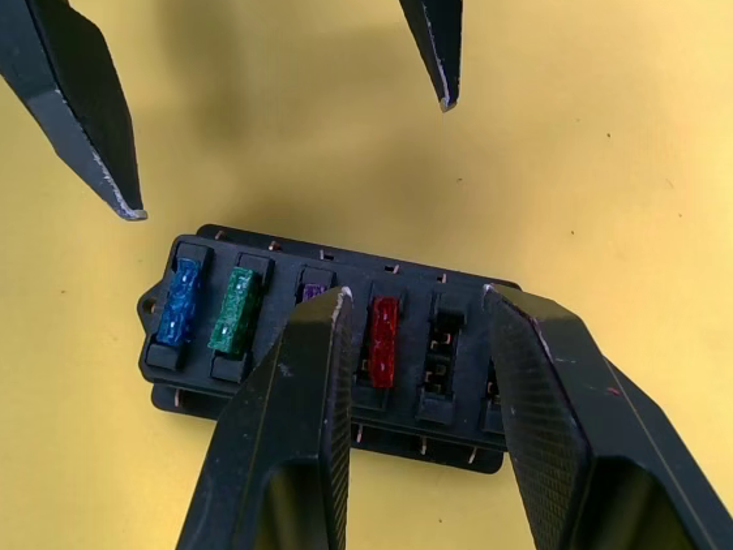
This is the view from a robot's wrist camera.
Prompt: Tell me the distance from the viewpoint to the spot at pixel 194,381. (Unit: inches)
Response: 4.8 in

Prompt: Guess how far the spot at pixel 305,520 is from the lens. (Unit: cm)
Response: 6.3 cm

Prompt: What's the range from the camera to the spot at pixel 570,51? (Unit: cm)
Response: 17.0 cm

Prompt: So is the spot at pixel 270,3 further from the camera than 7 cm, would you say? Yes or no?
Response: yes

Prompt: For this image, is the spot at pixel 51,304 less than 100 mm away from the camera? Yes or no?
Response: no

